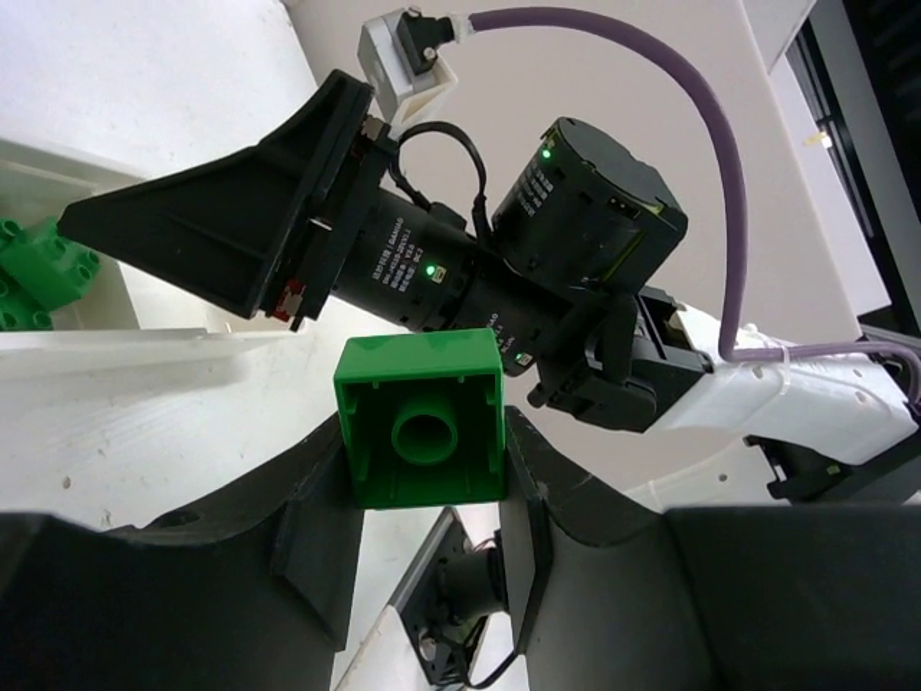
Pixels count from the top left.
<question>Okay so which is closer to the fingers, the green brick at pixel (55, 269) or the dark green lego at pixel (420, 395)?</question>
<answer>The dark green lego is nearer.</answer>
